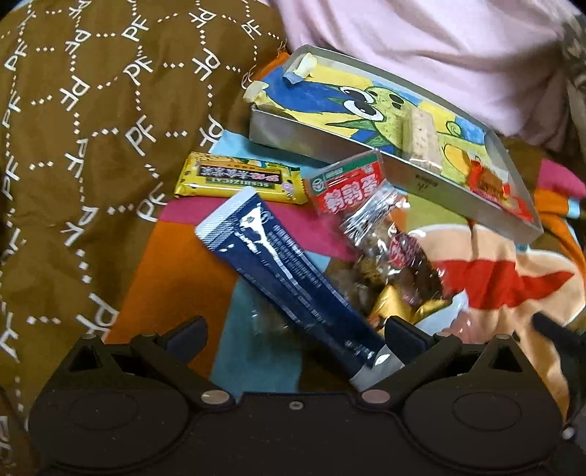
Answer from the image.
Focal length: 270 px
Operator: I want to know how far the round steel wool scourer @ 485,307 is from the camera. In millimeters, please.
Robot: no round steel wool scourer in view
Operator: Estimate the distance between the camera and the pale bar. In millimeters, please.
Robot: 258mm
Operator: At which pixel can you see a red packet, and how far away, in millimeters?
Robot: 494,187, 261mm
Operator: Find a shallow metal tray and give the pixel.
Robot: 318,140
